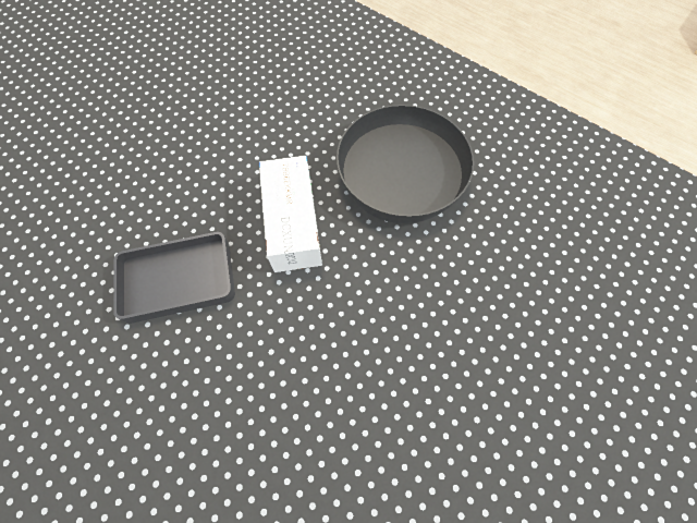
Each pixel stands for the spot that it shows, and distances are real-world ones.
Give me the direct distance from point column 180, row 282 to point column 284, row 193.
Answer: 100 mm
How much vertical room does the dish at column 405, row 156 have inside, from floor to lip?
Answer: 17 mm
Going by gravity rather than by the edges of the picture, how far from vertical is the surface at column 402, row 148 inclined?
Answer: 90°
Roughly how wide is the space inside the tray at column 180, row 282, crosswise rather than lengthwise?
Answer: 48 mm
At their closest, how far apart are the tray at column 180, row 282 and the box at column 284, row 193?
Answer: 31 mm
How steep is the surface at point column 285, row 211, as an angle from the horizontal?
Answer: 0°
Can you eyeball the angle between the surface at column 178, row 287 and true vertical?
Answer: 90°
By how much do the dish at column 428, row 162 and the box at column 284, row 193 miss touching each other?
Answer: 22 mm
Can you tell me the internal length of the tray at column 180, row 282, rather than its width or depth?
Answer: 76 mm
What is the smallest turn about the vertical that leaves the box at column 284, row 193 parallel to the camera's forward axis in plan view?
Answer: 8°
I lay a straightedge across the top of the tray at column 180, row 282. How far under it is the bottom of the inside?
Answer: 10 mm
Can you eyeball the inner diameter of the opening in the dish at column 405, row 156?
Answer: 104 mm
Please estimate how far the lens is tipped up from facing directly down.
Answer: 24°
